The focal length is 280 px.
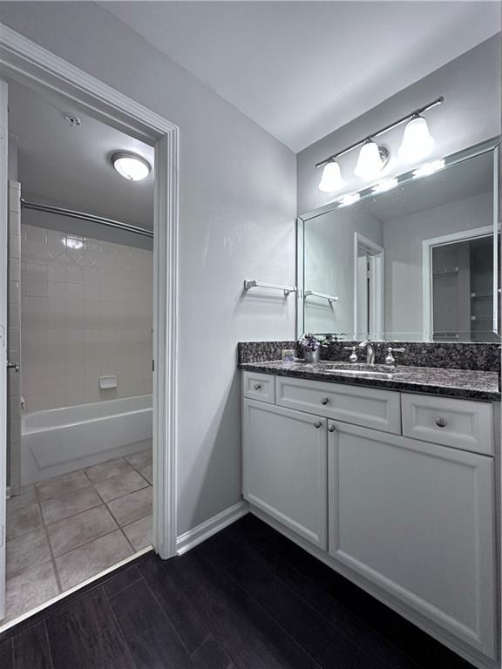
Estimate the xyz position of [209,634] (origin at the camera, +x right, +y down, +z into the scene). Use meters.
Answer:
(-0.15, 1.06, 0.97)

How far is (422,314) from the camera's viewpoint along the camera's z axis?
153 cm

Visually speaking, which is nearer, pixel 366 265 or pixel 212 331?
pixel 212 331

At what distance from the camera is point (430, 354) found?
1.46m

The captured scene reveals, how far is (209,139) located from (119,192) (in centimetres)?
137

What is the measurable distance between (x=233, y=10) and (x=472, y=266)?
5.10 feet

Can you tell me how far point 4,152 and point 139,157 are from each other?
1116 millimetres

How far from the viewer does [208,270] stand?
148 centimetres

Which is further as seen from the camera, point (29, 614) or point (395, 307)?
point (395, 307)

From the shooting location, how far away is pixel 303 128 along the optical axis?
1781 mm

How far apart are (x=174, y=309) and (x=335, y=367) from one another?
0.98 metres

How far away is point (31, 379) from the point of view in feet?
8.31

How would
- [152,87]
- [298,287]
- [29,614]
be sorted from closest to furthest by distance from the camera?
[29,614] < [152,87] < [298,287]

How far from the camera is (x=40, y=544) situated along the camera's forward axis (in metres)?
1.40

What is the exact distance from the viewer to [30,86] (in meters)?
1.03

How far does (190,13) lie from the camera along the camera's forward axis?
1148 millimetres

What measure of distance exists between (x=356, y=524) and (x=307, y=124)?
2.18m

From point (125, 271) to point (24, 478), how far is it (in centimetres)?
214

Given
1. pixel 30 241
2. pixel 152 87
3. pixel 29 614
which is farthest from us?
pixel 30 241

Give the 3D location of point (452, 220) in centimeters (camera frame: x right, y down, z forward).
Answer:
(105, -59, 144)

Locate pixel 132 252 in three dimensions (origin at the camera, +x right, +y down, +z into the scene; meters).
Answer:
(-1.38, -0.96, 3.22)

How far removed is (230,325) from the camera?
1.59 m
